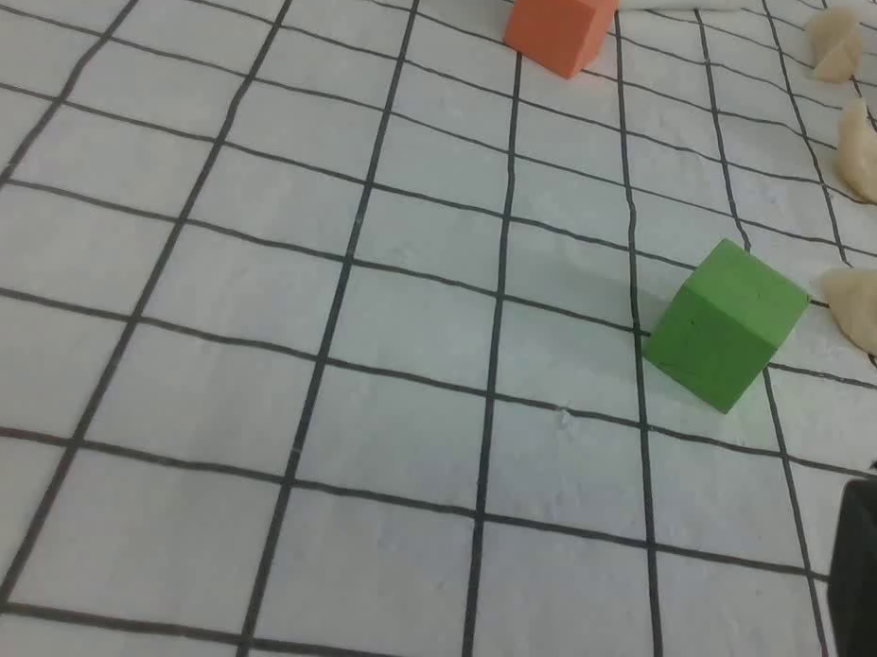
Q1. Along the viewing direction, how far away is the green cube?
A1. 261 mm.

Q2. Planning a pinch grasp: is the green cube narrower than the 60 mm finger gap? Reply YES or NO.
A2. YES.

